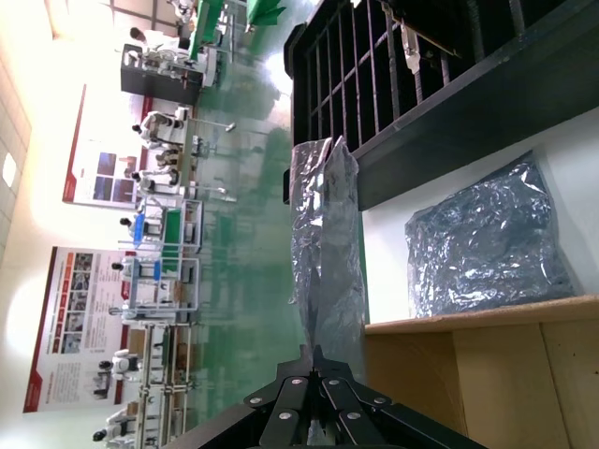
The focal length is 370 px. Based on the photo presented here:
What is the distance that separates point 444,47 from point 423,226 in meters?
0.252

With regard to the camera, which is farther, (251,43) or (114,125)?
(114,125)

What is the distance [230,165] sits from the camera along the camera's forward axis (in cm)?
521.7

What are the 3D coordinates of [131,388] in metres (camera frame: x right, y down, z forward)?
(-3.022, 3.030, 6.645)

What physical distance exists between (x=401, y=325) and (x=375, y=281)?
0.937ft

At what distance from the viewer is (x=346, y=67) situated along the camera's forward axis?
0.569 m

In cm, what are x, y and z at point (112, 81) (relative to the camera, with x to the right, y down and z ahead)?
(-386.4, -295.8, 763.5)

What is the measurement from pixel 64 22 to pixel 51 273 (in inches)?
189.51

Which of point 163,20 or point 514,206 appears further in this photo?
point 163,20

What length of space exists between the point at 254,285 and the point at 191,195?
367.9 cm

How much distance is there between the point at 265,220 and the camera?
370.9 cm

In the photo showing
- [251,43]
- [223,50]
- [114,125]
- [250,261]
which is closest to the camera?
[250,261]

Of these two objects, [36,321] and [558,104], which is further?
[36,321]

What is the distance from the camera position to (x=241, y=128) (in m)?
4.879

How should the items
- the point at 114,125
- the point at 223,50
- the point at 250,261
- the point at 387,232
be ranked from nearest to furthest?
the point at 387,232, the point at 250,261, the point at 223,50, the point at 114,125

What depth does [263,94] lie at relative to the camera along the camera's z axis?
13.703ft

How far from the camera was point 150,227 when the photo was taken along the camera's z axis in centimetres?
633.2

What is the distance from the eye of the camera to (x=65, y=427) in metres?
6.170

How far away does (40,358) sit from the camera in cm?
623.4

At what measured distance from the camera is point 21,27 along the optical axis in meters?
6.064

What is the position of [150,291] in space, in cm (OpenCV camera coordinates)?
(-257.8, 120.5, 642.7)

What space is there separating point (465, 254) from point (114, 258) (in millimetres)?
7512

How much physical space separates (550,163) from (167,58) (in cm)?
675.3
